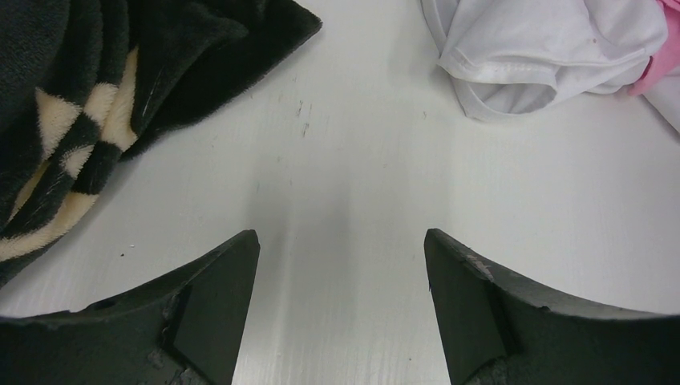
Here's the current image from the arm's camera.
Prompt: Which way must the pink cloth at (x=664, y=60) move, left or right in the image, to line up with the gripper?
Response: left

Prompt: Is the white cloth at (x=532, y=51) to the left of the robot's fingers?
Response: No.

